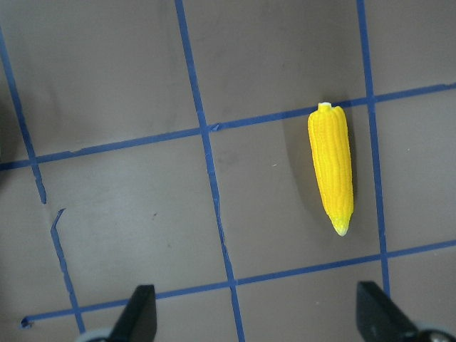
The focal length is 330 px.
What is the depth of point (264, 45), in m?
0.442
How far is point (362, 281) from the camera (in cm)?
51.7
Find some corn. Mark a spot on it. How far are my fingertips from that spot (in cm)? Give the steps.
Where the fingertips would meet: at (254, 291), depth ≈ 16.0 cm
Corn: at (326, 125), depth ≈ 42.1 cm
Forward = object depth − fingertip depth = 42.1 − 16.0 = 26.1 cm
Right of the fingertips ≈ 11.2 cm
Down from the fingertips ≈ -11.8 cm
Straight-line distance = √(forward² + right² + down²) = √(26.1² + 11.2² + (-11.8)²) = 30.8 cm
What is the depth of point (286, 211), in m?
0.490
